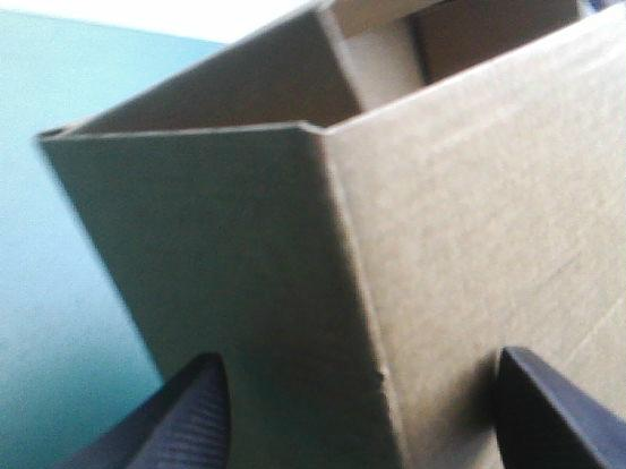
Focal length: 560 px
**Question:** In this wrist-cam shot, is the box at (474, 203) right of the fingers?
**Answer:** yep

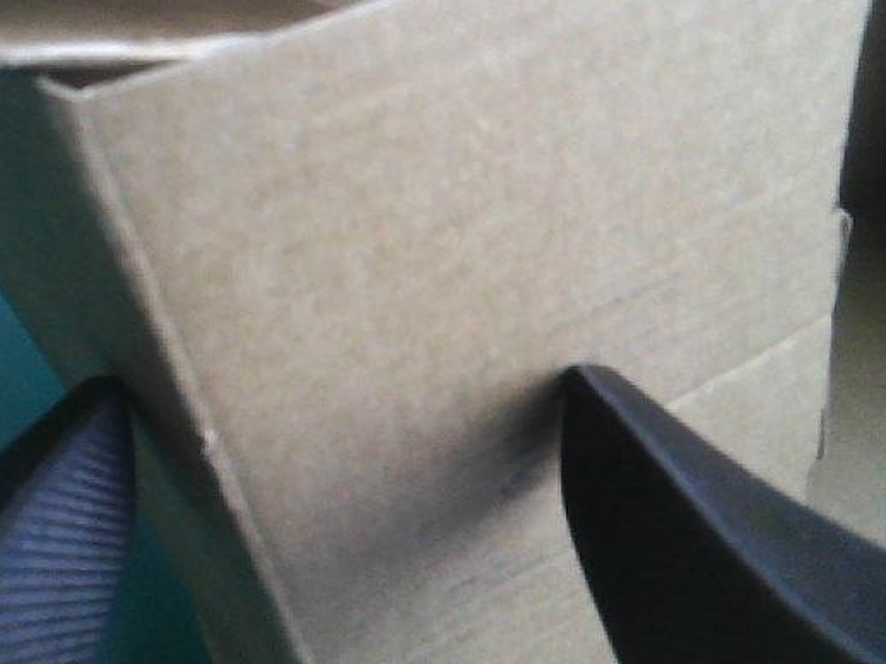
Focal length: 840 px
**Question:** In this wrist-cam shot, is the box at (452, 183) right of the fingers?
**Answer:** yep

